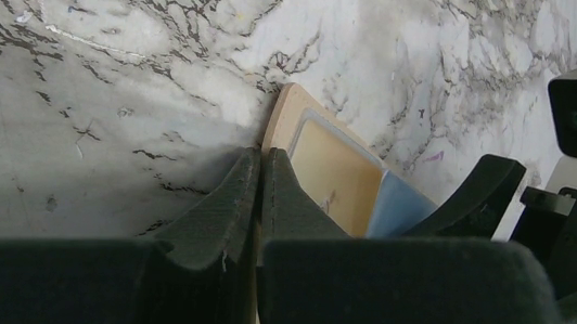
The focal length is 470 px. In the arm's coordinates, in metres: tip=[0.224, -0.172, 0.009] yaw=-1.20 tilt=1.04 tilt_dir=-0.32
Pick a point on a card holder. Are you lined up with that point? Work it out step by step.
Card holder: at (336, 175)
Where the gripper would land if lowered straight down: (250, 155)
Offset right in the image ≈ 0.038 m
Offset up in the image ≈ -0.015 m
Image right, in the arm's axes = (cos(yaw), sin(yaw)) = (cos(-1.20), sin(-1.20)) = (0.362, -0.932)
Image up, in the arm's axes = (-sin(yaw), cos(yaw)) = (0.932, 0.362)
Move = offset right × image right + offset up × image up = 0.038 × (0.362, -0.932) + (-0.015) × (0.932, 0.362) = (0.000, -0.041) m
New position = tip + move = (0.224, -0.172) + (0.000, -0.041) = (0.224, -0.213) m
Distance to move = √(0.000² + (-0.041)²) = 0.041 m
Lined up (within 0.02 m)? 0.041 ≥ 0.02, so no
